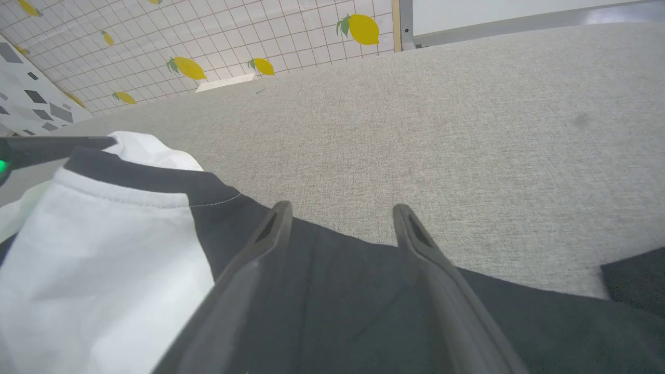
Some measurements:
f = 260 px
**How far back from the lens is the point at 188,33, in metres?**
Its depth is about 0.727 m.

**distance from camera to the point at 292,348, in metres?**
Somewhere near 0.125 m.

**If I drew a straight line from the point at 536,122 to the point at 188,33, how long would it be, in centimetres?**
About 87.7 cm apart.

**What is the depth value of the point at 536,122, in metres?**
Close to 0.187 m.

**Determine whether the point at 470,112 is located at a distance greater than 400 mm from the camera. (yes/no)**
no

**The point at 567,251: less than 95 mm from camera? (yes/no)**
no

